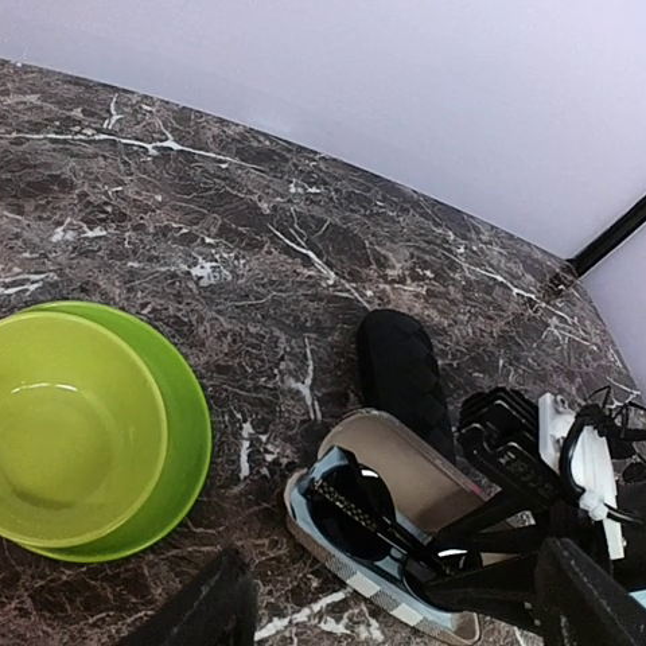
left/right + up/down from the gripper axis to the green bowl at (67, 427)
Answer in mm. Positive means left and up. (+170, -42)
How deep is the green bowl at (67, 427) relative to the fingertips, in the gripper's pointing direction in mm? 96
